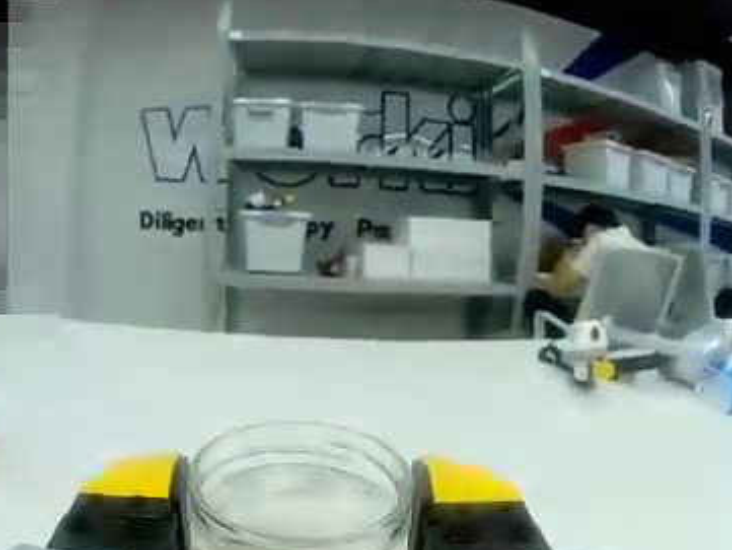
The surface at column 436, row 29 and the surface at column 339, row 230 are 1.45 metres apart.
Between the surface at column 55, row 457 and the surface at column 258, row 153, the one lying at greater depth is the surface at column 258, row 153.
From the camera's viewpoint, the farther of the surface at column 627, row 358 and the surface at column 436, row 29 is the surface at column 436, row 29.
Comparing the surface at column 347, row 297 and the surface at column 86, row 382, the smaller distance from the camera belongs to the surface at column 86, row 382.
The distance from the surface at column 347, row 297 to the surface at column 86, row 382 is 2.03 metres.
